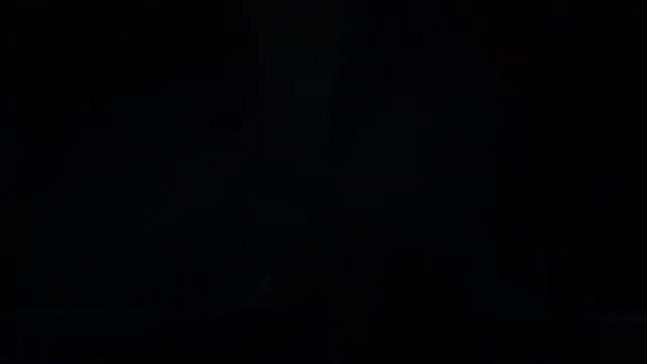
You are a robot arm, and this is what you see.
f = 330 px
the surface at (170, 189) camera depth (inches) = 5.2
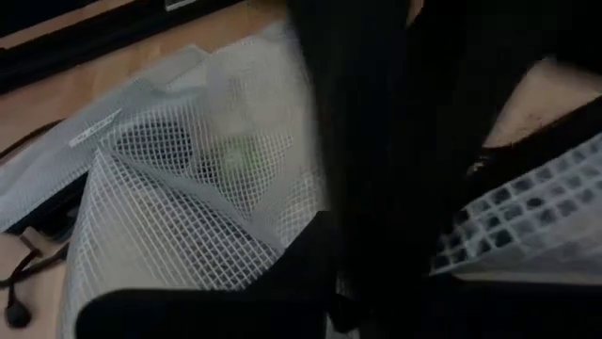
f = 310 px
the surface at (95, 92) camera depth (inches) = 13.9
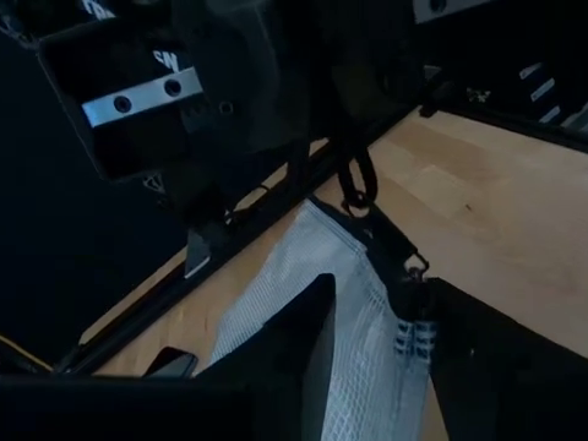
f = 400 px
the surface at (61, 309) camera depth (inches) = 55.4
